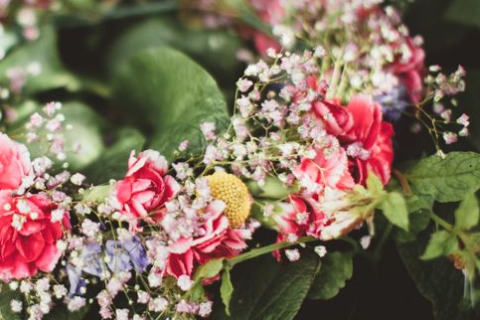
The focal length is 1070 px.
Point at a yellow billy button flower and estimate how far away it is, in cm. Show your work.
Position in the image: (231, 196)
Endpoints: (217, 172), (245, 220)
Size in pixels = √((245 − 217)² + (220 − 172)²) = 56 px
Real size ≈ 2.0 cm
Distance from the camera = focal length × real size ÷ size in pixels = 1070 × 2.0 ÷ 56 = 38.2 cm
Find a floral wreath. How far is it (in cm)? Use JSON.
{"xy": [178, 192], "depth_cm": 38.5}
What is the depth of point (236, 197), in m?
0.389
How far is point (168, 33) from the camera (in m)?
0.531
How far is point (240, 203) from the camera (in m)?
0.389
